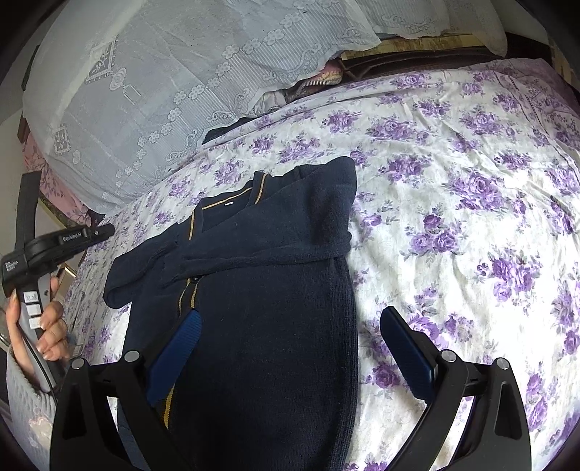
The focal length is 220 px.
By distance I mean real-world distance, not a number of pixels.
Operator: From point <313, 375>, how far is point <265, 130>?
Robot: 16.8 inches
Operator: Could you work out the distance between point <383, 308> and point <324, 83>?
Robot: 21.6 inches
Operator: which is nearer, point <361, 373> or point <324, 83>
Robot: point <361, 373>
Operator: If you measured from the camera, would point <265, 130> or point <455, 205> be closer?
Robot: point <455, 205>
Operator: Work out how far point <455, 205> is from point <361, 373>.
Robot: 6.5 inches
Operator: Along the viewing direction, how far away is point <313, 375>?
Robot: 5.3 inches
